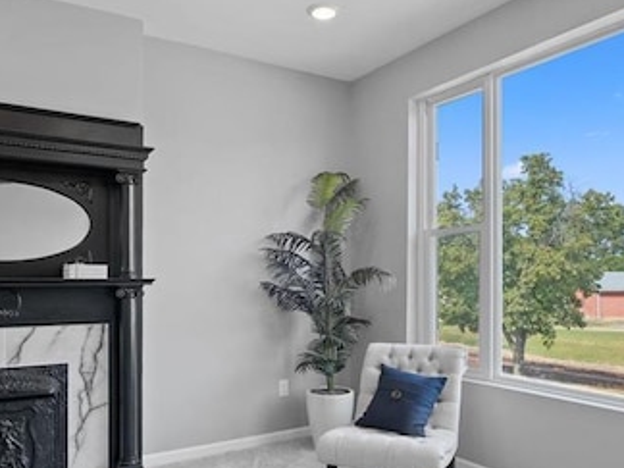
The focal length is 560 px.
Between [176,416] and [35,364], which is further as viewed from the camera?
[176,416]

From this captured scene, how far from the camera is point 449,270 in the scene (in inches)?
160

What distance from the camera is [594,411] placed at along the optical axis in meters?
2.90

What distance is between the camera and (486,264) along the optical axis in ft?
12.2

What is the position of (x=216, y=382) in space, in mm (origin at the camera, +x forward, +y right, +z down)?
(4122, -705, 1105)

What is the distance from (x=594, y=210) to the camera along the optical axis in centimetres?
320

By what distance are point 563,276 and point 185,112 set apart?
279 cm

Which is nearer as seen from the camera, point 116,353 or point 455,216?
point 116,353

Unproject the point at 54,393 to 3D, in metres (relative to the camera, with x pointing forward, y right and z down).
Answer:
(3.24, -1.49, 0.93)

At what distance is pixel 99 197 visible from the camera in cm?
356

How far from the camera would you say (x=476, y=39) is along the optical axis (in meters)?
3.73

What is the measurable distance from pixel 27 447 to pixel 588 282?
331 cm

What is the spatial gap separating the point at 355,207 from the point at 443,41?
135 cm

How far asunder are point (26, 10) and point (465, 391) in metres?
3.62

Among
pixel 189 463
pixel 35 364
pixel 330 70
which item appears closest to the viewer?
pixel 35 364

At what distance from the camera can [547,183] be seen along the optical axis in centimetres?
344

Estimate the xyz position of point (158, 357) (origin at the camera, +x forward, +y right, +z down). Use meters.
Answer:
(3.91, -1.07, 0.87)

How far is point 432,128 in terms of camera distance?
4.33 meters

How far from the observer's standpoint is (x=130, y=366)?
11.3 ft

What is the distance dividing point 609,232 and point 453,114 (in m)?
1.50

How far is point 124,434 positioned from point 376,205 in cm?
253

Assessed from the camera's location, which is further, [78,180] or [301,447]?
[301,447]

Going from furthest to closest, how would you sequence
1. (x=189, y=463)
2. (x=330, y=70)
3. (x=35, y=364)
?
(x=330, y=70), (x=189, y=463), (x=35, y=364)
